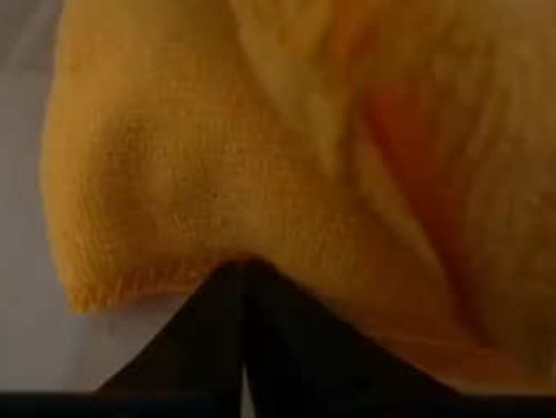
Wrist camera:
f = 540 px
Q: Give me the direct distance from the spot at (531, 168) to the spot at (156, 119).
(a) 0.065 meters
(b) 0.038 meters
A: a
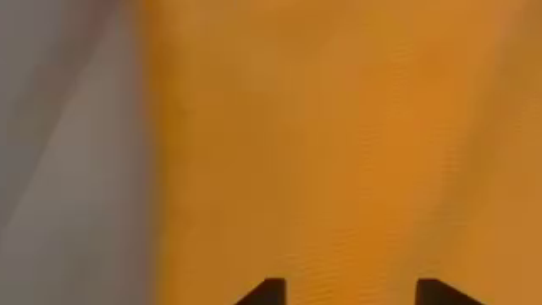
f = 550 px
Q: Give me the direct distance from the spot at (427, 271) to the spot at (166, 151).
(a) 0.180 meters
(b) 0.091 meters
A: b
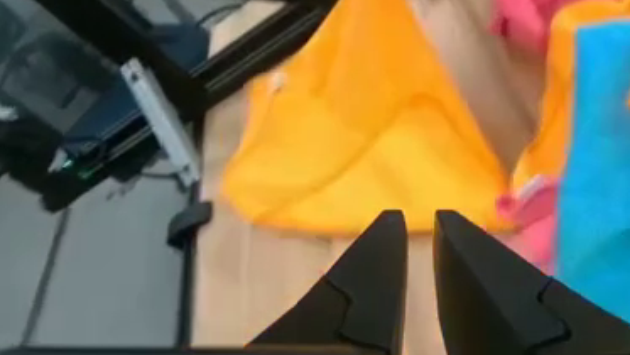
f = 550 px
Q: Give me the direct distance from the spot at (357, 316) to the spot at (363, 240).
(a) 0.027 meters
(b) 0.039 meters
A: a
